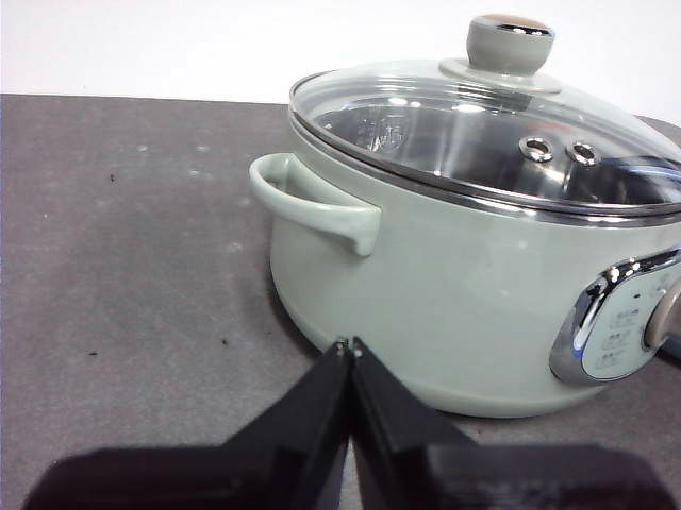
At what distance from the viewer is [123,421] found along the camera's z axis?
246 mm

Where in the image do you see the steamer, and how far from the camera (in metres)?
(458, 288), 0.219 metres

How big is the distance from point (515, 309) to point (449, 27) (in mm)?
725

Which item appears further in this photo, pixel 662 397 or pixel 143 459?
pixel 662 397

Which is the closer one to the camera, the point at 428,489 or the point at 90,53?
the point at 428,489

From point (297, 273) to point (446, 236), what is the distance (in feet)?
0.321

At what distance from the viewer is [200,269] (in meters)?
0.360

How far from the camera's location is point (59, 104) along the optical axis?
612mm

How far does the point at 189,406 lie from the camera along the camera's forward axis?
259 millimetres

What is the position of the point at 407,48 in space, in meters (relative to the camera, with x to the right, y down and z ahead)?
(0.098, -0.346, 0.807)

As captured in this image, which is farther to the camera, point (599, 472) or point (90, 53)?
point (90, 53)

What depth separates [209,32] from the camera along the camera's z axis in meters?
0.685

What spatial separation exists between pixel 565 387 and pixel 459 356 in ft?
0.213

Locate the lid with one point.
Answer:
(479, 128)

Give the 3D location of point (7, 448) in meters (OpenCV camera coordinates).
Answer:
(-0.160, 0.091, 0.226)

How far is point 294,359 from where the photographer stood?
11.67 inches

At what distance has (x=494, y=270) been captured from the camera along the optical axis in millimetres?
211

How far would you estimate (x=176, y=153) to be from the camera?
1.760 feet

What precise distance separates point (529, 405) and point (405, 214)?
127 millimetres
